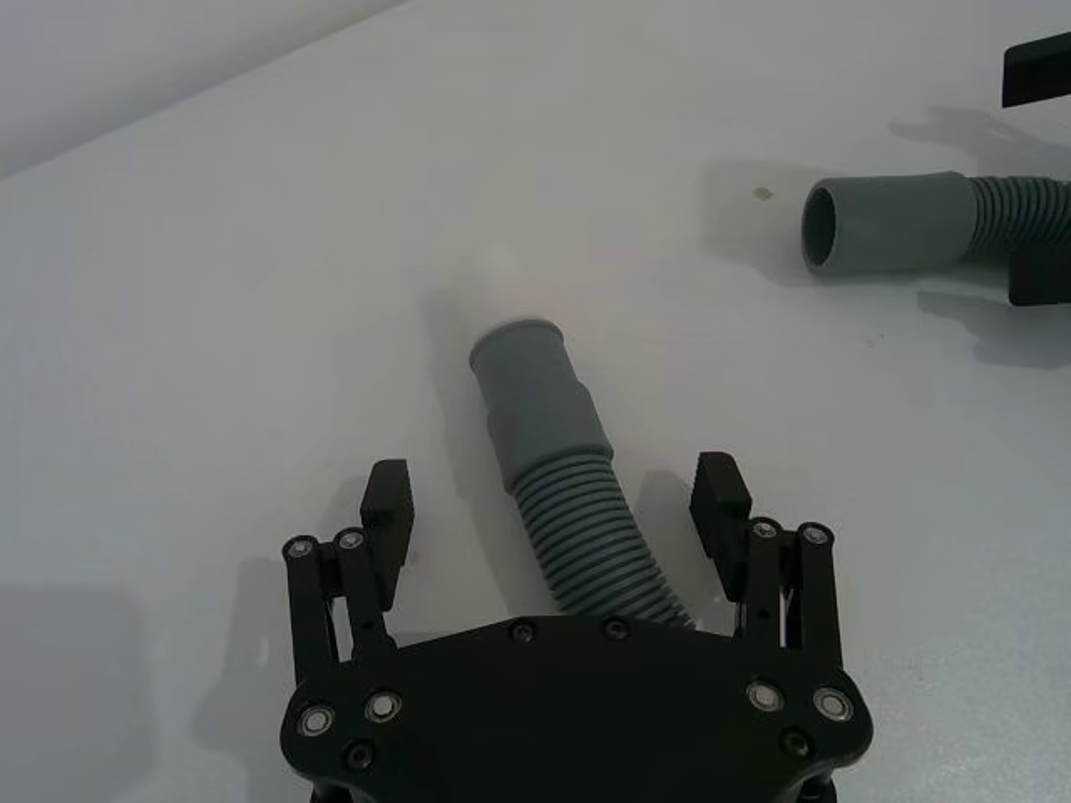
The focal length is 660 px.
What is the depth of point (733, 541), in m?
0.136
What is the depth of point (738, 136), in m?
0.213
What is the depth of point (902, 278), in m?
0.190
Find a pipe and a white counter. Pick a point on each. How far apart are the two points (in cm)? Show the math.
Pipe: at (559, 485), depth: about 12.4 cm
White counter: at (201, 303), depth: about 16.1 cm
Offset across the image: about 9.5 cm
Depth offset = 16.1 - 12.4 = 3.7 cm
Distance = sqrt(offset across the image^2 + depth offset^2) = sqrt(9.5^2 + 3.7^2) = 10.2 cm
